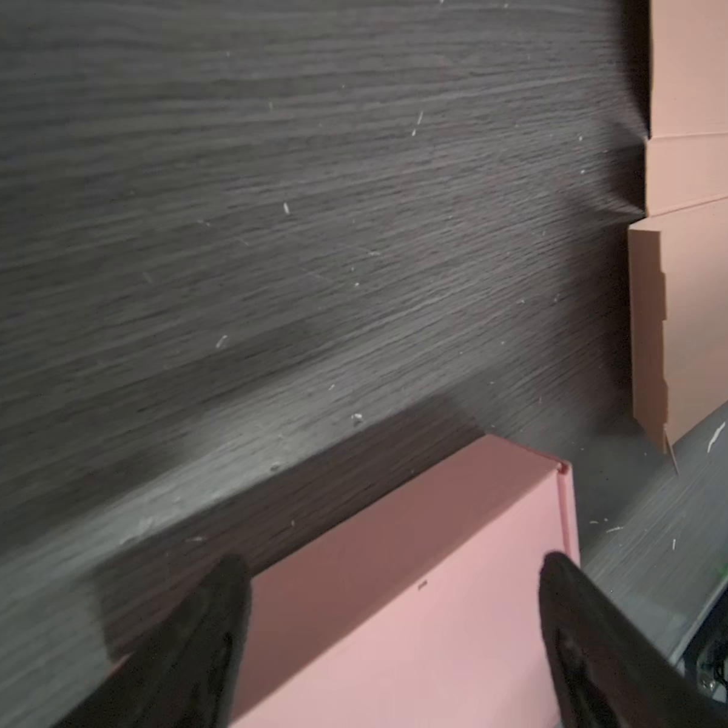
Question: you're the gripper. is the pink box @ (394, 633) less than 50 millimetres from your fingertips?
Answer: Yep.

